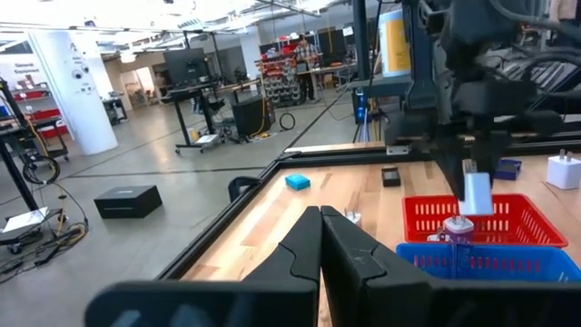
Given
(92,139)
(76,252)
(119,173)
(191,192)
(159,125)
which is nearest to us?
(76,252)

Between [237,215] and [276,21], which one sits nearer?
[237,215]

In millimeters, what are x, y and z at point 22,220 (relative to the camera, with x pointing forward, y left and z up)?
(2667, 2484, -496)

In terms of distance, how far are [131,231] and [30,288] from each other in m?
0.689

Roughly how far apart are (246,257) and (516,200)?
0.388 m

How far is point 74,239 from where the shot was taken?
2454 mm

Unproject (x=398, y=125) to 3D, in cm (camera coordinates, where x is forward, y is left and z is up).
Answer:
(34.3, -12.2, 4.7)

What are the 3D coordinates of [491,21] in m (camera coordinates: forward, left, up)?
(0.278, -0.190, 0.138)

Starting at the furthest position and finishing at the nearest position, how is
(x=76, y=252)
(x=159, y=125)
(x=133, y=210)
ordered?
(x=159, y=125)
(x=133, y=210)
(x=76, y=252)

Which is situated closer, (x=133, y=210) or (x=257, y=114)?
(x=133, y=210)

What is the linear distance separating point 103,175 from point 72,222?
137.2 centimetres

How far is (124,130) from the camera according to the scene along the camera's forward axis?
221.08 inches

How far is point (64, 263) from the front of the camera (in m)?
2.135

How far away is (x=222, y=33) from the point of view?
4.840 metres

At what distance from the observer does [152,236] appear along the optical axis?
2.260 meters

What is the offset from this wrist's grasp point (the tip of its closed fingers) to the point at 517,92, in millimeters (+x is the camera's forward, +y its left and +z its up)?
(175, -210, 92)

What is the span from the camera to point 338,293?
79mm

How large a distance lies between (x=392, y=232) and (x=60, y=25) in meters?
5.756

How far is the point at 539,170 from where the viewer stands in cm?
54.3

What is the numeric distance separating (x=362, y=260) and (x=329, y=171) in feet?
2.186

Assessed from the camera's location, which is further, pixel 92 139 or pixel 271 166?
pixel 92 139

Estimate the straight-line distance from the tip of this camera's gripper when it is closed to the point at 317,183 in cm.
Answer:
56.4

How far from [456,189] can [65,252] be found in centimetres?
283.1

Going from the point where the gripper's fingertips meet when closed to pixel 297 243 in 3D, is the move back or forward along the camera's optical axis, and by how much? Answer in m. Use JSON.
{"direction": "back", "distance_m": 0.036}

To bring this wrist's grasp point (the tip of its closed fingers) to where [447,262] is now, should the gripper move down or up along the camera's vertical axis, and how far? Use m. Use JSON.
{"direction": "down", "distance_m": 0.086}

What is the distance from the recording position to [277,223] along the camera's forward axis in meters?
0.539

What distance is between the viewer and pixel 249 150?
3.853 meters
